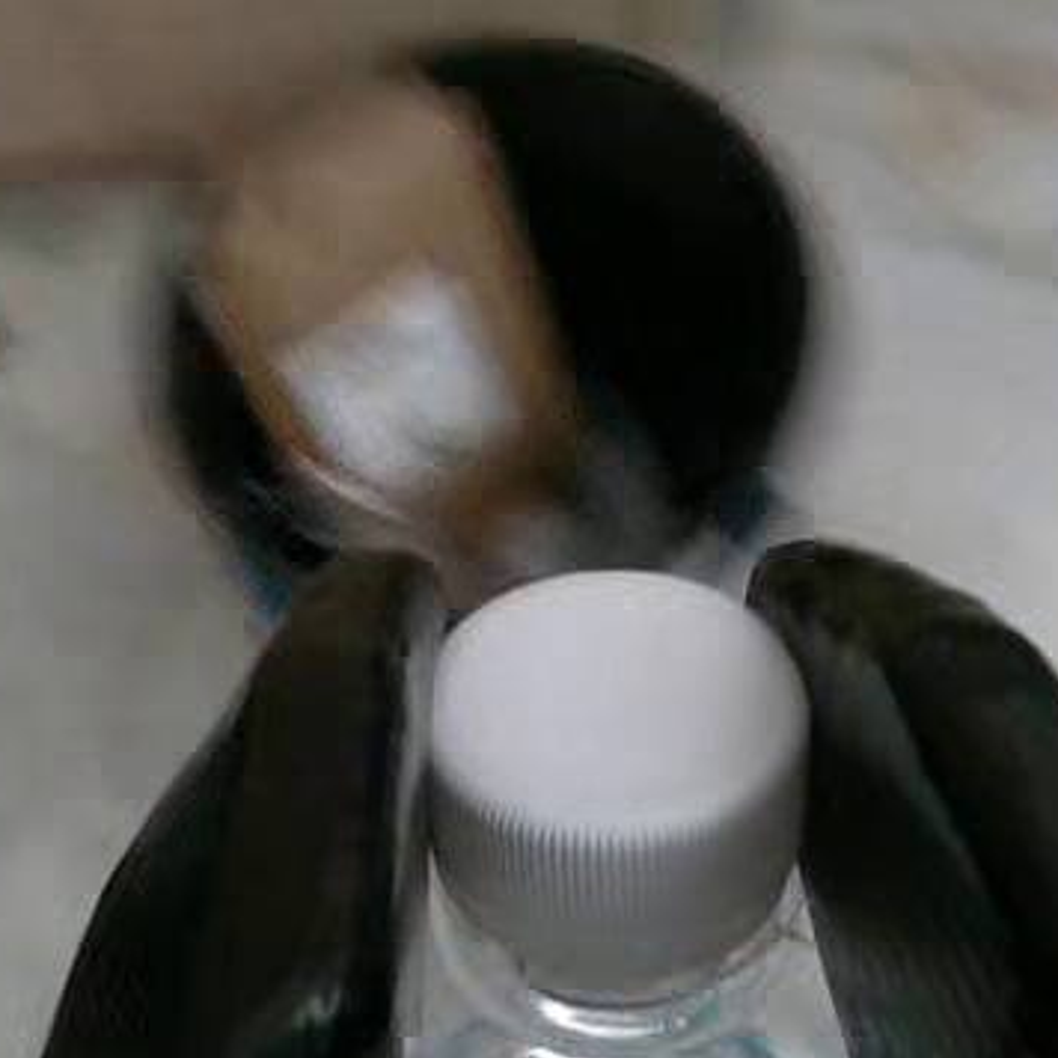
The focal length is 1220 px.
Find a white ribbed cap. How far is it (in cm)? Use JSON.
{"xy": [616, 708], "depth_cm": 8.4}
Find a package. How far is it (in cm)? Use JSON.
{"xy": [378, 304], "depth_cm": 63.7}
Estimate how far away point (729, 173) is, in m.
0.512
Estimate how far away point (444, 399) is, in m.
0.663
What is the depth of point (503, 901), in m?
0.082
